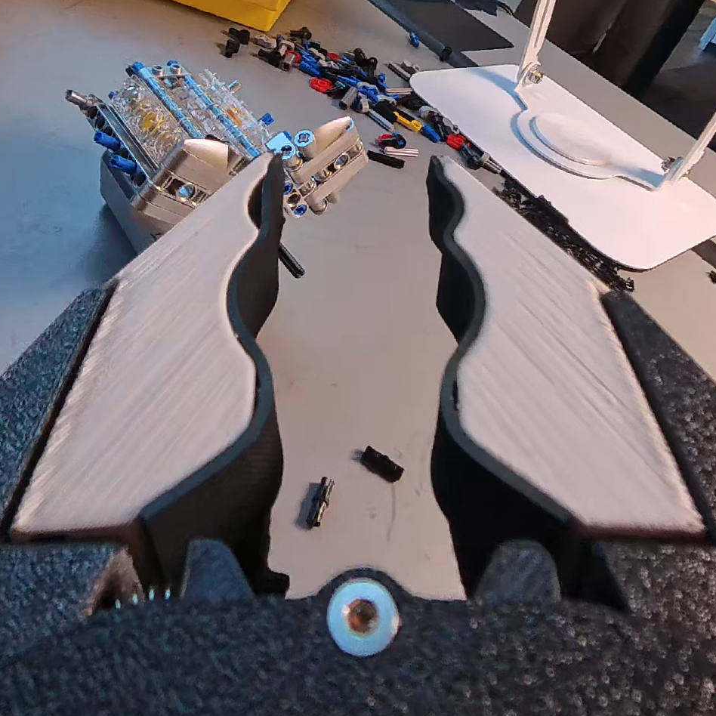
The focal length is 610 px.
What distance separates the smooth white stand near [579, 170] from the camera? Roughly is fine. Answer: 40 centimeters
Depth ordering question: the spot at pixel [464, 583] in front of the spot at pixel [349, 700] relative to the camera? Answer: No
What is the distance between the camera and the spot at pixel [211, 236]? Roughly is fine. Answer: 10 centimeters
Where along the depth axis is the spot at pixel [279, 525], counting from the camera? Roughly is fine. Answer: 22 centimeters
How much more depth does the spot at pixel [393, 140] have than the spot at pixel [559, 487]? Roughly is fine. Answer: 29 centimeters
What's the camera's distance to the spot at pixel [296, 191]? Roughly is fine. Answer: 22 centimeters
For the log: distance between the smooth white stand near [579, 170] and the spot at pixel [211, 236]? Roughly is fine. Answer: 37 centimeters
